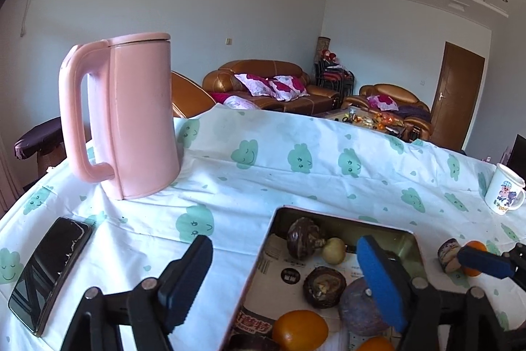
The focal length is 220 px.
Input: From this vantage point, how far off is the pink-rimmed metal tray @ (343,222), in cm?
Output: About 21.1 centimetres.
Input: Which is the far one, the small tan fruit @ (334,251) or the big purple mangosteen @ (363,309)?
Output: The small tan fruit.
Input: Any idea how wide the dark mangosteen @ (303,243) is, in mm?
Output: About 36 millimetres.
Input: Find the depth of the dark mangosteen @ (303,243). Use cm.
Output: About 19.8 centimetres.
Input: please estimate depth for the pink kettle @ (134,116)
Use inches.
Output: About 8.6 inches.
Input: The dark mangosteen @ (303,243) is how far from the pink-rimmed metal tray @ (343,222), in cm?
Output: About 4.6 centimetres.
